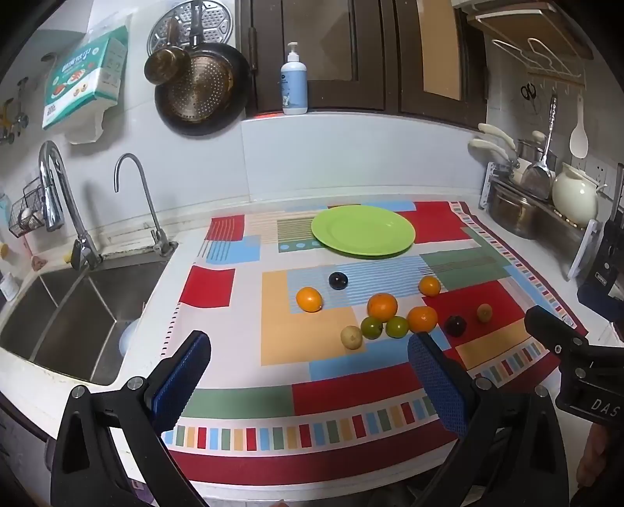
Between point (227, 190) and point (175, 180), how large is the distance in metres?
0.14

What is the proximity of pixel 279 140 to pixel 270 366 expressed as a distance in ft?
1.52

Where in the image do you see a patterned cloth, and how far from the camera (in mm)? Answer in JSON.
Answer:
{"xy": [242, 402], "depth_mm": 219}

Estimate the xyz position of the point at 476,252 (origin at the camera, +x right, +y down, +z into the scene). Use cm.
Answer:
(36.4, -2.7, 43.0)

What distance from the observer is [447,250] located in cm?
43.8

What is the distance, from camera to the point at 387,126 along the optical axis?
1.619 ft

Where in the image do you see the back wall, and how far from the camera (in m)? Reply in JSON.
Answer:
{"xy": [198, 159], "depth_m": 0.484}

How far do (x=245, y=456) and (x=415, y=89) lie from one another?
0.82m

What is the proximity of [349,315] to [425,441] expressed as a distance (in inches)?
7.63

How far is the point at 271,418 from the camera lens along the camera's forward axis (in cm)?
20.5

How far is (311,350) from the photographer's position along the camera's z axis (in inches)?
10.84

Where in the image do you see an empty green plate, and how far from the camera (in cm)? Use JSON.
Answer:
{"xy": [363, 229], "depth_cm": 50.2}

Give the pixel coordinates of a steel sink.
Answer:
(70,324)

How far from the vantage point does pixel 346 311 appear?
324mm

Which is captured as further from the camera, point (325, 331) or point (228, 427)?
point (325, 331)

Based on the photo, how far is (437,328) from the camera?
286mm

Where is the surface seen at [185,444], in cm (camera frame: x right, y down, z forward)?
(-12.7, 18.4, 16.8)

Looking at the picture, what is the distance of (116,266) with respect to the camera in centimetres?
47.6

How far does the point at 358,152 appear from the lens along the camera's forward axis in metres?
0.53

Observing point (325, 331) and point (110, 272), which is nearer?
point (325, 331)
